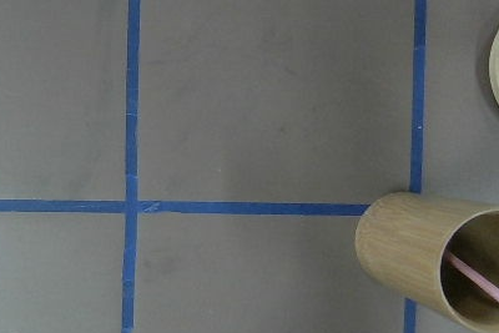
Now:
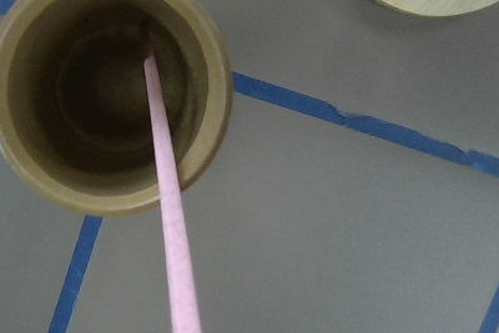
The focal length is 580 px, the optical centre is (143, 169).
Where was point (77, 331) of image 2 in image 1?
out of view
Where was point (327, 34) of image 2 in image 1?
out of view
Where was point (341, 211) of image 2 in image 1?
out of view
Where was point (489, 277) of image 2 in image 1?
out of view
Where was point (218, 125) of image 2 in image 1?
out of view
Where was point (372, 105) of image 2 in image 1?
out of view
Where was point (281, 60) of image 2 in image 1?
[497, 191]
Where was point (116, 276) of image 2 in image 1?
out of view
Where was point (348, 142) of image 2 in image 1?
out of view
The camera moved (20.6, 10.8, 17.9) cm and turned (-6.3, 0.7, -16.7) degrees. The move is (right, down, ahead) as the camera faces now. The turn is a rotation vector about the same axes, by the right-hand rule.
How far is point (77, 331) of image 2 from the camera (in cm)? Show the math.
Match in image 1: out of view, so can't triangulate
Depth ~ 33.5 cm
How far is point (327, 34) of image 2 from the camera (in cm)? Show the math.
Match in image 1: out of view, so can't triangulate
Depth ~ 31.1 cm
